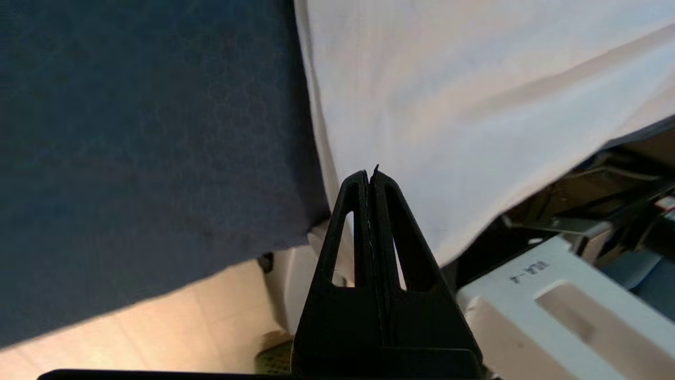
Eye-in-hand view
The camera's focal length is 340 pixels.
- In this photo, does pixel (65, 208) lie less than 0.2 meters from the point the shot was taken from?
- Yes.
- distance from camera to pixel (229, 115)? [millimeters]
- That's 134 millimeters.
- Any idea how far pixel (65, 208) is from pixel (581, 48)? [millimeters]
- My estimate is 272 millimeters.
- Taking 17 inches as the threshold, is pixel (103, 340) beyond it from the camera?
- Yes.
